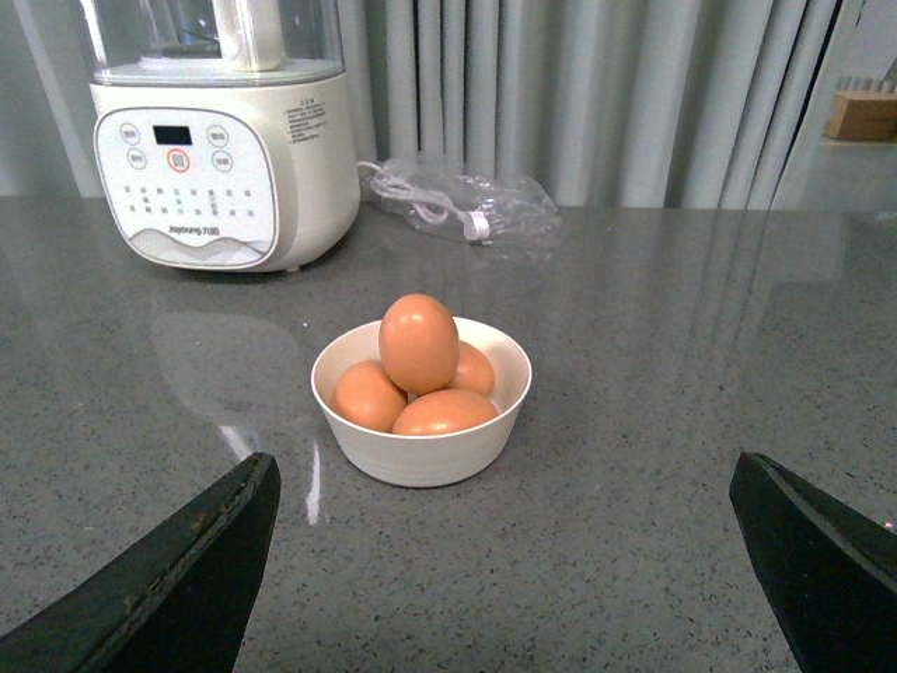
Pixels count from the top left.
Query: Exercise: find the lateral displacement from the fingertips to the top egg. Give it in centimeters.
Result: 2.4 left
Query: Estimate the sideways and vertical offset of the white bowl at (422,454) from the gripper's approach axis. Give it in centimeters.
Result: 2.1 left, then 10.7 down
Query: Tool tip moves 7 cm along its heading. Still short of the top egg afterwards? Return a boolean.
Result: true
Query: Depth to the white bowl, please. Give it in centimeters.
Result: 26.2
